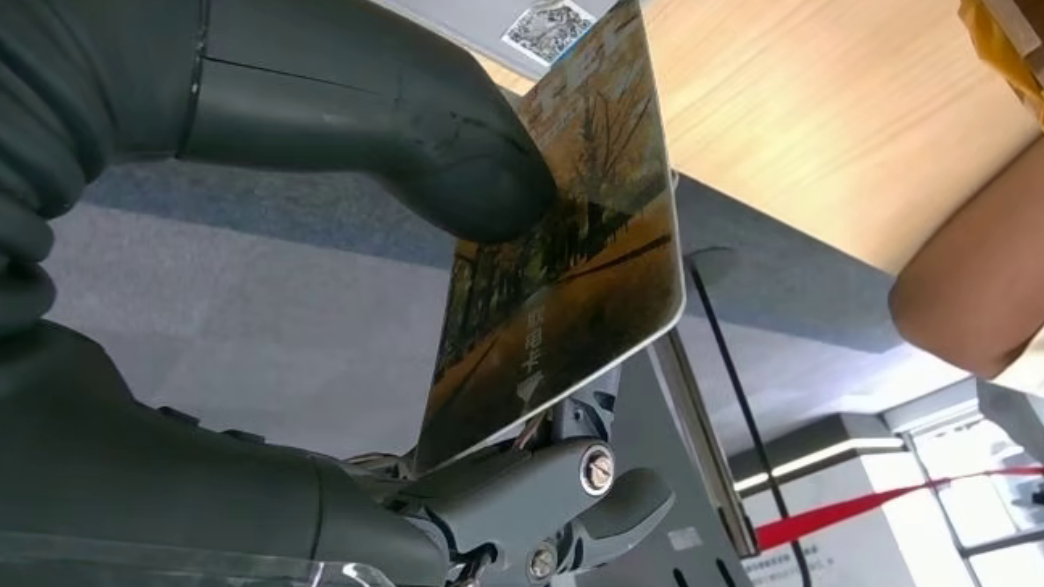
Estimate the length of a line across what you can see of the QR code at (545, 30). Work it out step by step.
Real span ≈ 2.1 cm
Edge pixels: (524, 52), (574, 2)
Apparent span = sqrt((574 - 524)^2 + (52 - 2)^2) = 71 px
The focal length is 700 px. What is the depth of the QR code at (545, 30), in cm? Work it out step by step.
Depth = focal length * real span / apparent span = 700 * 2.1 / 71 = 20.7 cm
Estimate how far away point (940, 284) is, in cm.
49.2
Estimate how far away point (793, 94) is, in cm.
31.0
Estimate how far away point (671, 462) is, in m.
1.085
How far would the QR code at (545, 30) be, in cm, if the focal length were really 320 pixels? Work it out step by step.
Depth = focal length * real span / apparent span = 320 * 2.1 / 71 = 9.5 cm
